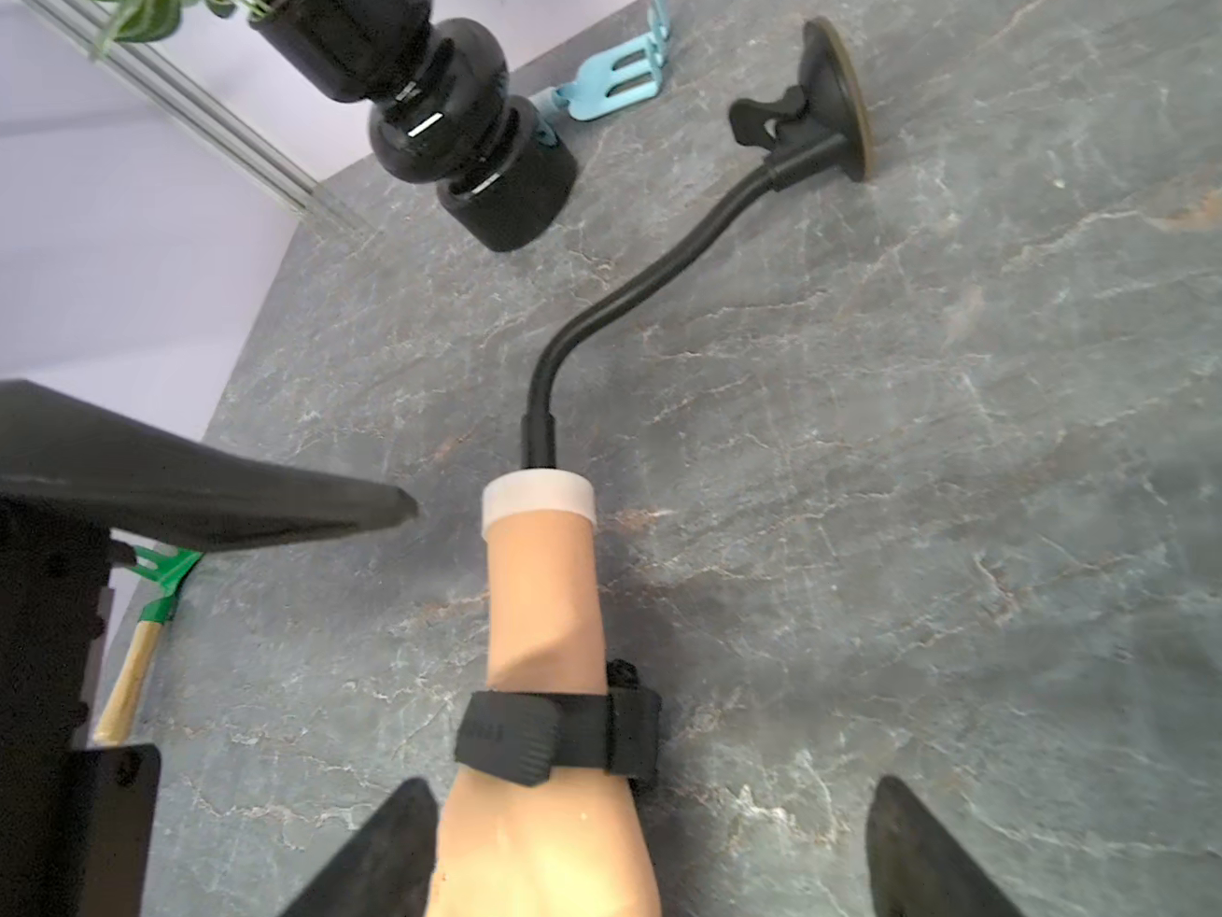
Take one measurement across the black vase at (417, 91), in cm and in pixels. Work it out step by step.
True span: about 9.4 cm
Edge pixels: (370, 135), (486, 28)
Span in the image = sqrt((486 - 370)^2 + (135 - 28)^2) = 158 px
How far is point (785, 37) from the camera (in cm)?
37.6
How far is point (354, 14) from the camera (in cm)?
33.1
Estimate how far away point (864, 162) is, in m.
0.29
